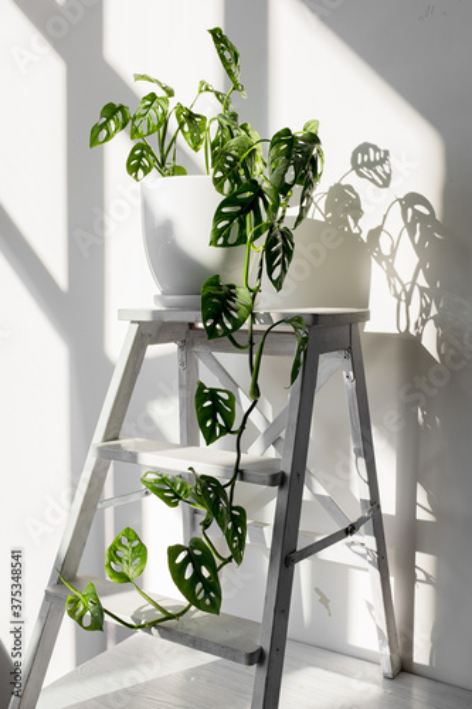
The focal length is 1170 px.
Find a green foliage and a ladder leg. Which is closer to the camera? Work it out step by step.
Green foliage: at (221, 304), depth ≈ 171.1 cm
Ladder leg: at (367, 501), depth ≈ 203.3 cm
Compare the depths: 171.1 < 203.3
Closer: green foliage
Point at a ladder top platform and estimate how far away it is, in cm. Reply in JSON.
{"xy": [262, 316], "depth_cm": 180.9}
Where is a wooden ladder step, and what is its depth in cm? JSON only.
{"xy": [182, 630], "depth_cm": 178.3}
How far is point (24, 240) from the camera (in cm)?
257.8
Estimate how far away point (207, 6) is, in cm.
224.1
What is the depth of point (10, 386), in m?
2.630
